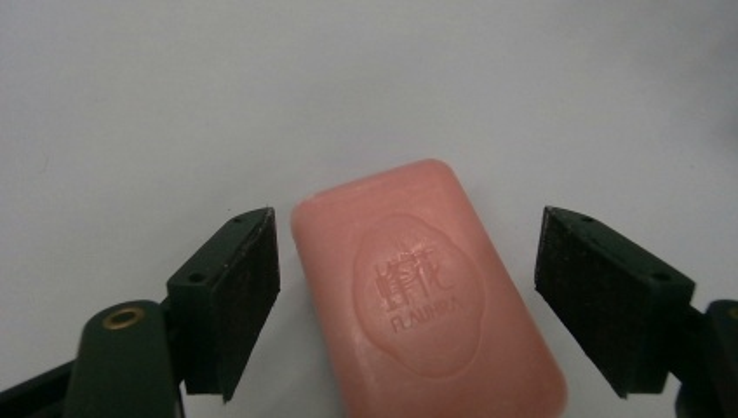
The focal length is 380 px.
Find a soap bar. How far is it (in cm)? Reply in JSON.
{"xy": [439, 352], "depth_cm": 9.1}
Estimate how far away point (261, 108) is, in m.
0.161
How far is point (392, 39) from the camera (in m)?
0.177
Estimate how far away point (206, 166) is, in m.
0.149
